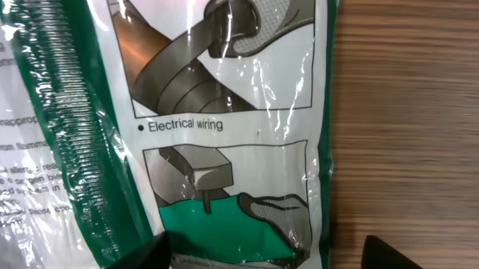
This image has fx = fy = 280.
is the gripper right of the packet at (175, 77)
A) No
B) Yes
B) Yes
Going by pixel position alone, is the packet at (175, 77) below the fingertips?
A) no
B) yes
A) no
